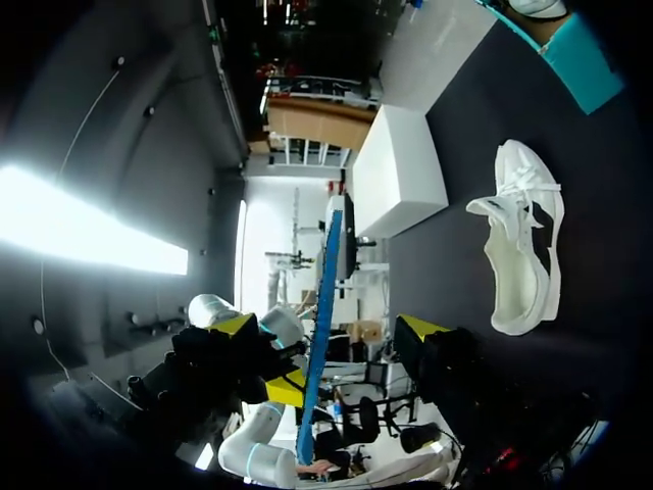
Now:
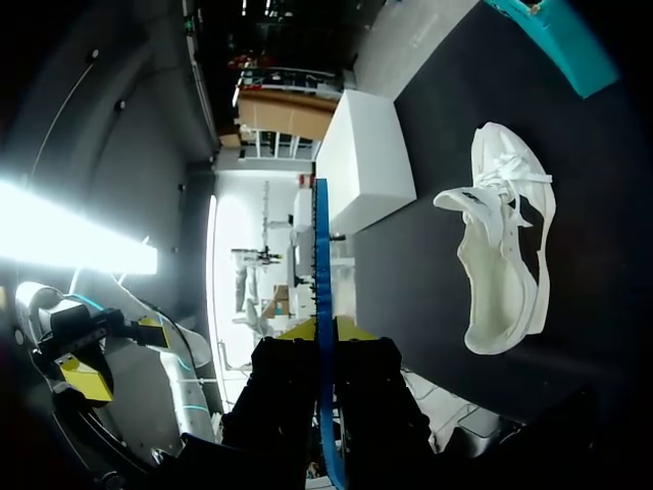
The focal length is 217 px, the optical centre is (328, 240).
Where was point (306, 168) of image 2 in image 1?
[335, 175]
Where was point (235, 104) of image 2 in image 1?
[263, 112]
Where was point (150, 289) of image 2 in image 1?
[180, 290]
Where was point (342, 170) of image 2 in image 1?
[380, 179]
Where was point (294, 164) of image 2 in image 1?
[323, 171]
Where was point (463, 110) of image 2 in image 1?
[488, 126]
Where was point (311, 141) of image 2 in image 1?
[340, 148]
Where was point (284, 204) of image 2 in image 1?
[313, 210]
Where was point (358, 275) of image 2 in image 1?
[394, 277]
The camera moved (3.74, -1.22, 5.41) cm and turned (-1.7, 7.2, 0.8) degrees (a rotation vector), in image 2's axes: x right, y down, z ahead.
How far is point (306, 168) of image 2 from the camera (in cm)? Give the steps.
Match in image 1: (335, 175)
Lens distortion: small
With the camera's turn undone = (335, 175) rotated by (1.7, -7.2, -0.8) degrees = (307, 168)
Parallax in x = 307 - 306 = 1 px, too small to triangulate
Depth ≈ 514.3 cm
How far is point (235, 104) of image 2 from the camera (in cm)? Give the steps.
Match in image 1: (263, 112)
Lens distortion: too large to triangulate
Depth ≈ 371.2 cm
